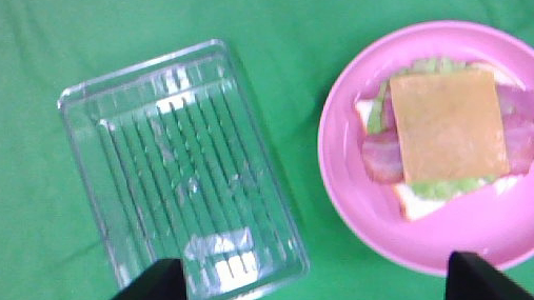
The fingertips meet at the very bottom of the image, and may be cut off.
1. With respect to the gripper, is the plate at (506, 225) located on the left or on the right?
right
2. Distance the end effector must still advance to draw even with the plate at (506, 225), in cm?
27.1
